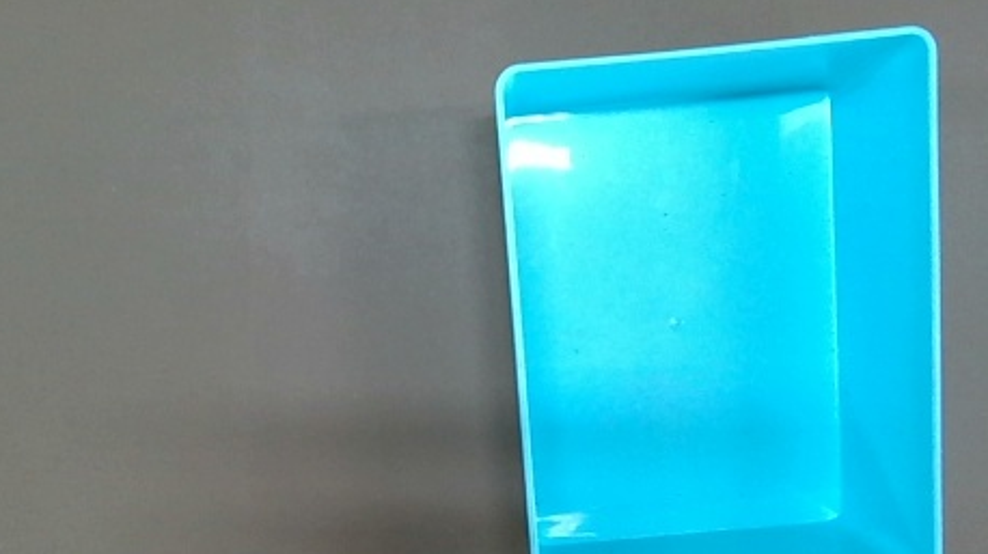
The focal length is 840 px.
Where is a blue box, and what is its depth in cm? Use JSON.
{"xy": [723, 205], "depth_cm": 56.0}
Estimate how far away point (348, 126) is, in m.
0.56
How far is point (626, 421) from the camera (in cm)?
57.7
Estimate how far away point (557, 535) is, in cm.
58.8
